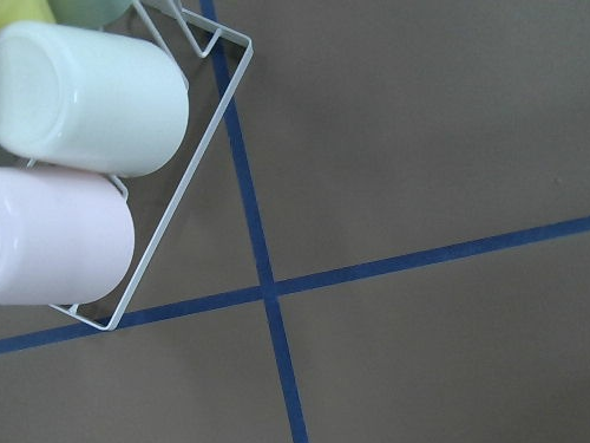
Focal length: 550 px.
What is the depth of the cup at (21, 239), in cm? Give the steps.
Physical span ≈ 6.1 cm
Endpoints: (21, 169), (21, 304)
Span in pixels = 304 - 169 = 135 px
Depth = focal length × physical span / span in pixels = 550 × 6.1 / 135 = 24.9 cm
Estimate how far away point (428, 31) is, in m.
0.386
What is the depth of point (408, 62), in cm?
38.5
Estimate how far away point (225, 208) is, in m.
0.383
